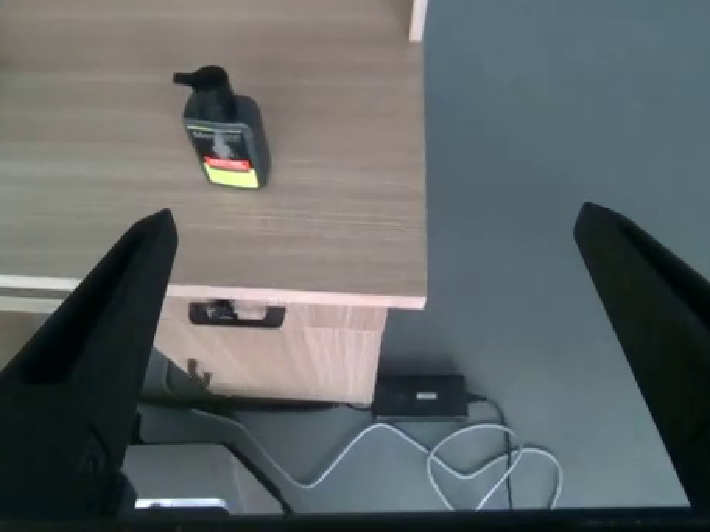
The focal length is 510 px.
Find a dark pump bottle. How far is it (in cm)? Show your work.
Position in the image: (221, 117)
Endpoints: (188, 137), (261, 120)
Apparent size = sqrt((261 - 188)^2 + (137 - 120)^2) = 75 px
Physical size: about 6.7 cm
Distance from the camera = focal length * physical size / apparent size = 510 * 6.7 / 75 = 45.6 cm
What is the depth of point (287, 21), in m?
0.644
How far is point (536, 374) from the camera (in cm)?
114.2
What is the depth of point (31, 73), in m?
0.609
